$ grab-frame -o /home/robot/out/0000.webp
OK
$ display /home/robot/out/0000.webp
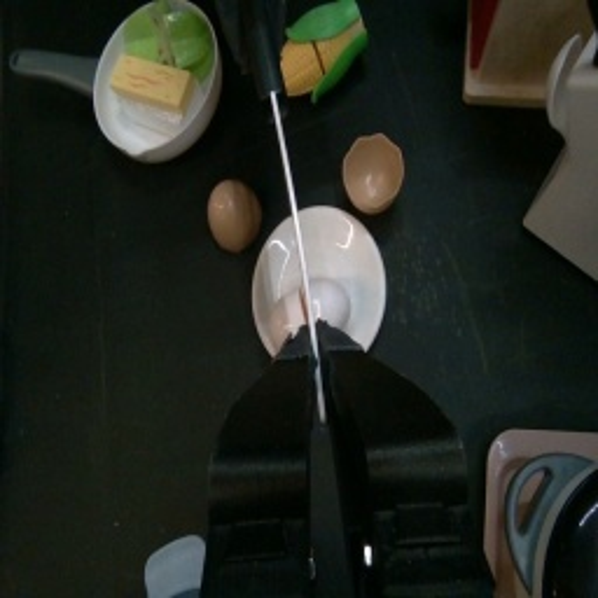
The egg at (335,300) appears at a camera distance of 0.249 metres.
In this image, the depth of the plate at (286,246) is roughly 0.290 metres.
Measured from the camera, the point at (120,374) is 0.303 metres away.
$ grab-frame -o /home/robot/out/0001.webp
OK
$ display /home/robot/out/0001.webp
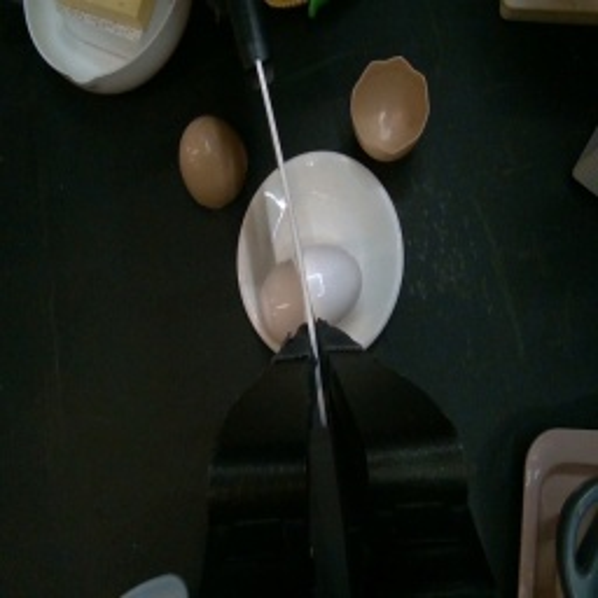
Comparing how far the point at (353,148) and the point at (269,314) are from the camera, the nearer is the point at (269,314).
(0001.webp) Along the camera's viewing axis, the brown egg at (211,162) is 0.226 metres out.
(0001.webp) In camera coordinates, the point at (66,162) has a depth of 0.275 metres.
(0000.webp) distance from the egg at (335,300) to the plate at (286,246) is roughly 0.062 metres
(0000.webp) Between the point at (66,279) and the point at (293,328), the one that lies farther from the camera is the point at (66,279).
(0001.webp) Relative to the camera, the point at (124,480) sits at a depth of 0.231 metres.
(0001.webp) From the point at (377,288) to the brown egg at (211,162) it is 0.116 metres.
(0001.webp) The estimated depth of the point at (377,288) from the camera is 0.218 metres.
